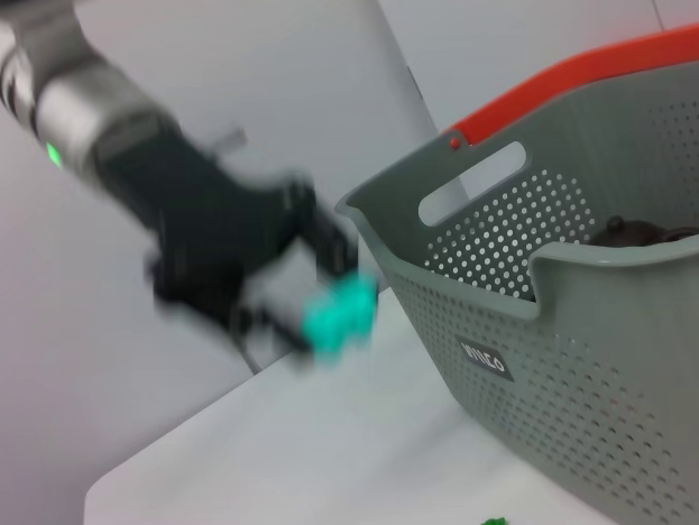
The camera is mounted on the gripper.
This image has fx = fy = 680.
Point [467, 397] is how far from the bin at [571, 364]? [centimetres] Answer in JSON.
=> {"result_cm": 19.0}
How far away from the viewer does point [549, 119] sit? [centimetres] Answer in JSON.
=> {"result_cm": 57.1}
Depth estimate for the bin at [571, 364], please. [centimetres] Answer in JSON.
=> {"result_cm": 31.6}
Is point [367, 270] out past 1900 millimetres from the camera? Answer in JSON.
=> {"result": false}
